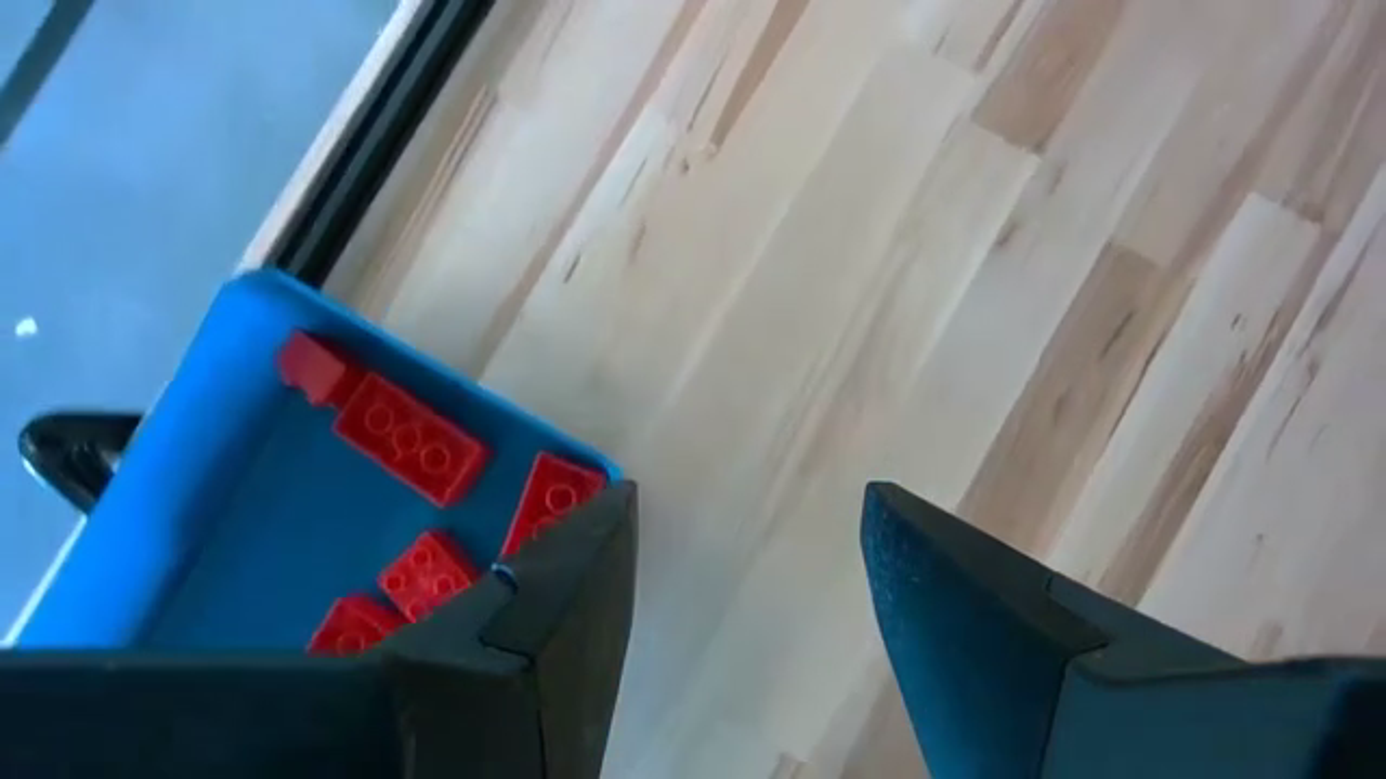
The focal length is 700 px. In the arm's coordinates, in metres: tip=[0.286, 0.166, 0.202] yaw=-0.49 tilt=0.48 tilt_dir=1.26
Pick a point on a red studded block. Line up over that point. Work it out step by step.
Red studded block: pixel (421, 446)
Going straight down, the gripper lands at: (766, 493)
Offset right in the image ≈ -0.154 m
Offset up in the image ≈ 0.022 m
Image right, in the arm's axes = (cos(yaw), sin(yaw)) = (cos(-0.49), sin(-0.49)) = (0.882, -0.471)
Image up, in the arm's axes = (-sin(yaw), cos(yaw)) = (0.471, 0.882)
Move = offset right × image right + offset up × image up = -0.154 × (0.882, -0.471) + 0.022 × (0.471, 0.882) = (-0.125, 0.092) m
Target = tip + move = (0.286, 0.166) + (-0.125, 0.092) = (0.161, 0.258) m
Length of the move = √((-0.125)² + 0.092²) = 0.155 m
Lined up before moving (within 0.02 m)? 0.155 ≥ 0.02, so no
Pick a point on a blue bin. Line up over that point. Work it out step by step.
Blue bin: pixel (252, 520)
Going straight down, the gripper lands at: (766, 493)
Offset right in the image ≈ -0.250 m
Offset up in the image ≈ -0.012 m
Image right, in the arm's axes = (cos(yaw), sin(yaw)) = (cos(-0.49), sin(-0.49)) = (0.882, -0.471)
Image up, in the arm's axes = (-sin(yaw), cos(yaw)) = (0.471, 0.882)
Move = offset right × image right + offset up × image up = -0.250 × (0.882, -0.471) + (-0.012) × (0.471, 0.882) = (-0.226, 0.107) m
Target = tip + move = (0.286, 0.166) + (-0.226, 0.107) = (0.060, 0.273) m
Length of the move = √((-0.226)² + 0.107²) = 0.250 m
Lined up before moving (within 0.02 m)? 0.250 ≥ 0.02, so no
